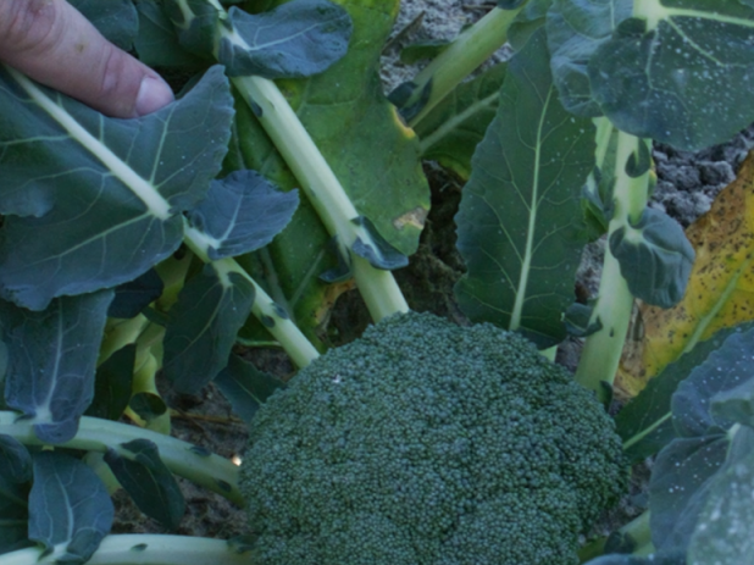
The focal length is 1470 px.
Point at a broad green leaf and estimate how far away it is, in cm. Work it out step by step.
Location: (525, 206)
Edge pixels: (515, 330), (541, 32)
Span in the image = √((541 - 515)² + (330 - 32)²) = 299 px
True span ≈ 10.0 cm
Distance = focal length · true span / span in the image = 1470 · 10.0 / 299 = 49.2 cm
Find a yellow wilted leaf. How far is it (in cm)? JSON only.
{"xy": [732, 261], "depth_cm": 54.5}
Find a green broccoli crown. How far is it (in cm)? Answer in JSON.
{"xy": [428, 494], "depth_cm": 45.7}
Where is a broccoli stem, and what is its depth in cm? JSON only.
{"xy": [101, 441], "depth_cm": 47.8}
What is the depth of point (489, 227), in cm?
49.5
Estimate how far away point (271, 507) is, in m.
0.47
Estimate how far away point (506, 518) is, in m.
0.46
